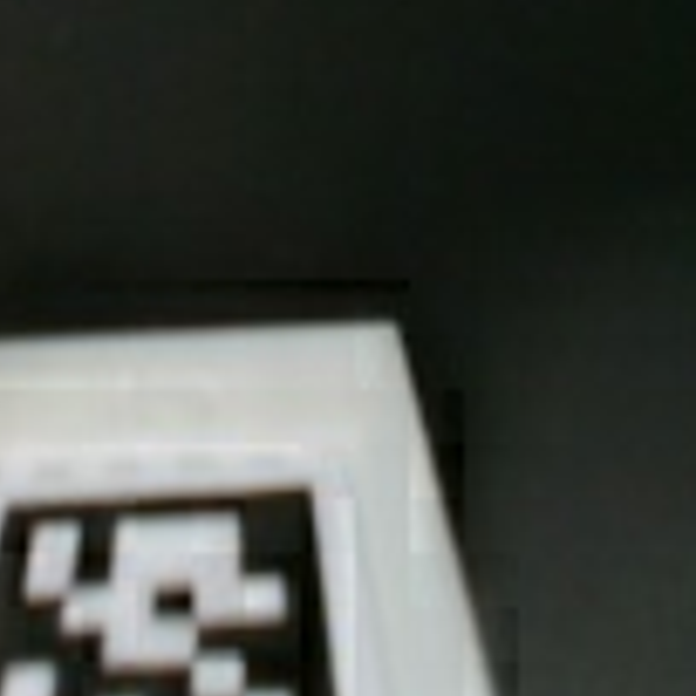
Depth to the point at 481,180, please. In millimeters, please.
about 94 mm
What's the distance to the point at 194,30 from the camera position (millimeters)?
about 89 mm
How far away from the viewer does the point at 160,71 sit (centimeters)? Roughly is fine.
about 9 cm
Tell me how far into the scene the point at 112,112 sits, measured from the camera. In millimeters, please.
about 89 mm
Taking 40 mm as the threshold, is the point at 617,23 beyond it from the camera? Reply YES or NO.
YES
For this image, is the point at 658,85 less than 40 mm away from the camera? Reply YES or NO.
NO
